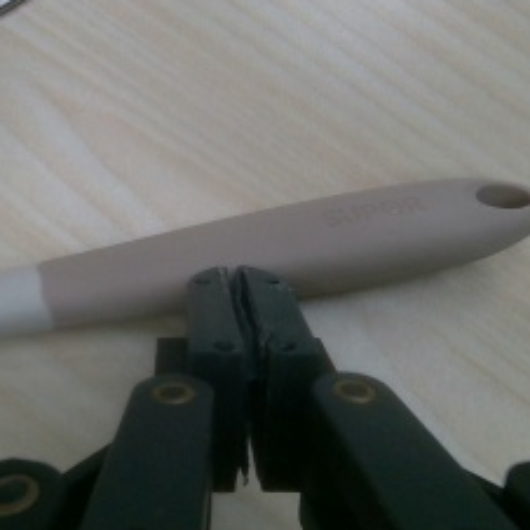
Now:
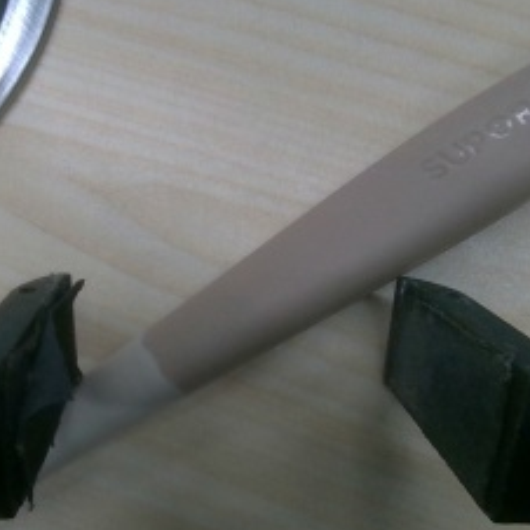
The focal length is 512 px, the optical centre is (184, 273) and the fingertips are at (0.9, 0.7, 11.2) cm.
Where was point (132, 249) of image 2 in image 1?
[69, 159]
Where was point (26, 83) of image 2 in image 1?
out of view
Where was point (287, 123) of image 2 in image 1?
[233, 102]
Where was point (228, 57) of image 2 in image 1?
[202, 38]
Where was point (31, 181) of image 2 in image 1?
[3, 76]
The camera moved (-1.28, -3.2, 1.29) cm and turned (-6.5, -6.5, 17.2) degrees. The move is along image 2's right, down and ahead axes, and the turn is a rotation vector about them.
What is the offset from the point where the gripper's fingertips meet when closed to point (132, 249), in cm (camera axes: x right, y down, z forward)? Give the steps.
Same point in image 1: (69, 159)
Lens distortion: small
Corrected for the turn = (69, 159) rotated by (6.5, 6.5, -17.2) degrees = (88, 132)
Parallax in y = 132 − 249 = -117 px
Pixels from centre = 132 − 273 = -141 px
Depth = (focal length × move down − pixels from centre × move ahead) / parallax = (512 × (-3.2) − (-141) × 1.29) / (-117) = (-1638.4 − (-181.89)) / (-117) = -1456.51 / (-117) = 12.4 cm
Right of the camera = (x − centre x) × depth / focal length = (132 − 184) × 12.4 / 512 = -1.3 cm
Down from the camera = (y − centre y) × depth / focal length = (249 − 273) × 12.4 / 512 = -0.6 cm
From the fingertips = (right, down, depth) − fingertips = (-1.3, -0.6, 12.4) − (0.9, 0.7, 11.2) = (-2.2, -1.3, 1.2) cm
If I closed now, would that point be between the fingertips? no
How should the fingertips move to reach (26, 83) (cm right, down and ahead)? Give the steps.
Same point in image 1: out of view, so can't triangulate
Depth ≈ 12.8 cm
Right of the camera = (x − centre x) × depth / focal length = (26 − 184) × 12.8 / 512 = -4.0 cm
Down from the camera = (y − centre y) × depth / focal length = (83 − 273) × 12.8 / 512 = -4.8 cm
From the fingertips = (right, down, depth) − fingertips = (-4.0, -4.8, 12.8) − (0.9, 0.7, 11.2) = (-4.9, -5.5, 1.6) cm
If I closed now, would that point be between the fingertips? no
